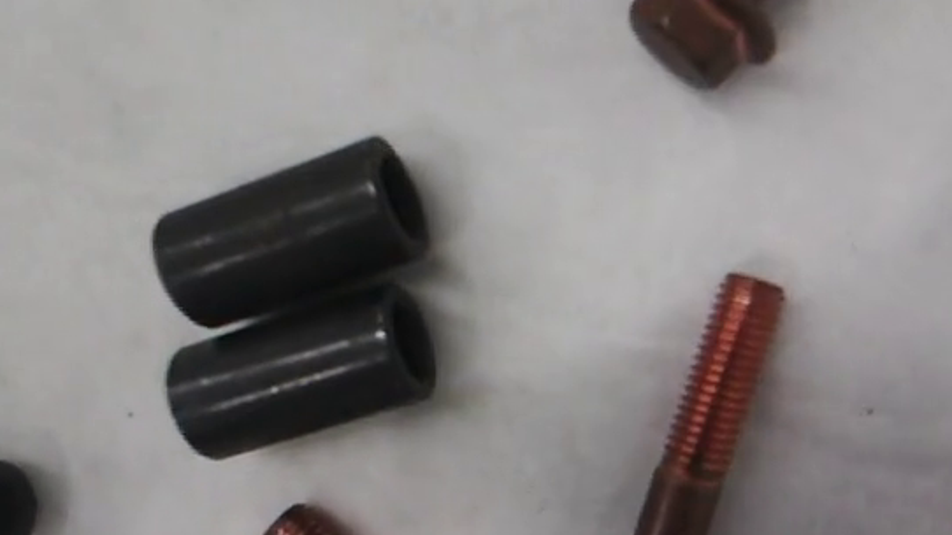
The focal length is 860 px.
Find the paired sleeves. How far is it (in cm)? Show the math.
Pixel: (301, 372)
Edge pixels: (171, 410), (430, 333)
Span in the image = sqrt((430 - 171)**2 + (410 - 333)**2) = 270 px
Physical span ~ 3.7 cm
Depth = focal length * physical span / span in the image = 860 * 3.7 / 270 = 11.8 cm
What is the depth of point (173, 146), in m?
0.14
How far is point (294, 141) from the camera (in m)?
0.14
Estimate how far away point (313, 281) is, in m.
0.12
